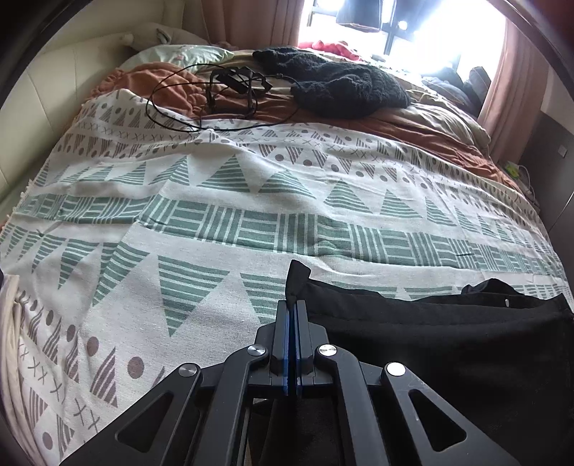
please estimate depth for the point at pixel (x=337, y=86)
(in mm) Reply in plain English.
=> I'd say 425 mm.
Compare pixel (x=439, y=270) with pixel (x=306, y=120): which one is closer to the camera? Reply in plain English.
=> Pixel (x=439, y=270), I think.
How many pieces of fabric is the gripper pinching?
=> One
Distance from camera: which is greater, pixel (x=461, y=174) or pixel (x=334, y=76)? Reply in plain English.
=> That would be pixel (x=334, y=76).
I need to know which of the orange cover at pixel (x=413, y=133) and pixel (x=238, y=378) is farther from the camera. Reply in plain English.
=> The orange cover at pixel (x=413, y=133) is further.
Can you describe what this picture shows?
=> A black gripper is pinching a piece of black fabric over a bed with a white and green patterned cover, with cables and a dark bundled cloth lying near a bright window.
